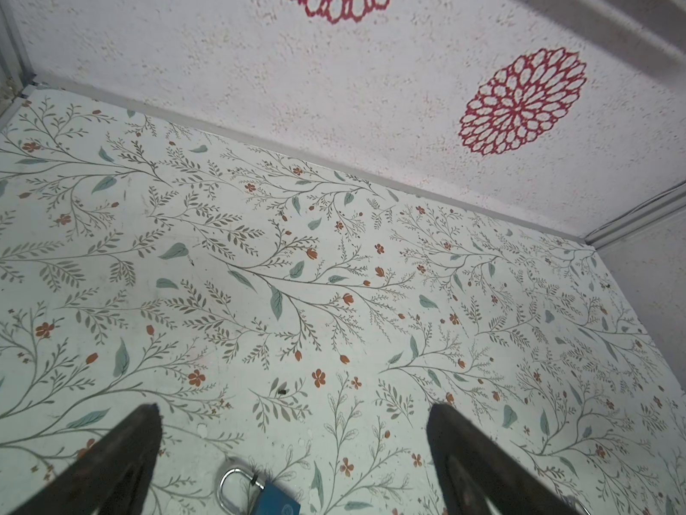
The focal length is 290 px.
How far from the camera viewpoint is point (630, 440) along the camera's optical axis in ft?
1.630

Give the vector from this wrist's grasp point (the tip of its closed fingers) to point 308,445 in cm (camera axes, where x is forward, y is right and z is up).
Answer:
(18.7, -1.8, -12.1)

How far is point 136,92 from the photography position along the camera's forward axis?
0.397 meters

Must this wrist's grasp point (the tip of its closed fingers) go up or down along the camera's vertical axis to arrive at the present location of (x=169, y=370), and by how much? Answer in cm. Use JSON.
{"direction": "down", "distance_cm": 5.0}

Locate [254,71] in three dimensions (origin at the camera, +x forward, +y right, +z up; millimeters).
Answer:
(407, -132, 256)

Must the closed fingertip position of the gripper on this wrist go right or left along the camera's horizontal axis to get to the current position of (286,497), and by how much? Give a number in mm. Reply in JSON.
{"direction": "left", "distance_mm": 32}

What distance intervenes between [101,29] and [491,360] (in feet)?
2.230

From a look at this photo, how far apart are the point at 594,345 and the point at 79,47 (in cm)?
91.8

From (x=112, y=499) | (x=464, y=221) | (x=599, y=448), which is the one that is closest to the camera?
(x=112, y=499)

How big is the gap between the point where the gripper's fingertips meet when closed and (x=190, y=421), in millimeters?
209

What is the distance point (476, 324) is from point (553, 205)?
431 millimetres

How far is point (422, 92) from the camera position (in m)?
0.477

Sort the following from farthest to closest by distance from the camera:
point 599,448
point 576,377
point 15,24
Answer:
point 576,377 → point 599,448 → point 15,24

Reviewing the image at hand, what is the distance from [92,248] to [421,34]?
0.480 meters

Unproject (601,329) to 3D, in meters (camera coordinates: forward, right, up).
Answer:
(0.618, 0.462, -0.122)

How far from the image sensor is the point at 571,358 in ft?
1.750

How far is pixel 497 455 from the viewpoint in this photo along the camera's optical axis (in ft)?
0.246

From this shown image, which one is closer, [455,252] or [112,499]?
[112,499]

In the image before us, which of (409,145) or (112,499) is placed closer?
(112,499)

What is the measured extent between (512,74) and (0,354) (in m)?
0.687

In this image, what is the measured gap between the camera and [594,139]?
59.9 cm

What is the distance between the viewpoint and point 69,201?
0.899ft

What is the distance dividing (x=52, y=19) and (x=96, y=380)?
0.431m

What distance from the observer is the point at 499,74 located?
47.6 cm

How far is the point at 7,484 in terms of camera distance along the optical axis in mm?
167

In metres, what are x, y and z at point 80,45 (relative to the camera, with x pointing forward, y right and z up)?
(0.337, -0.358, 0.273)

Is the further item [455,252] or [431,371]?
[455,252]
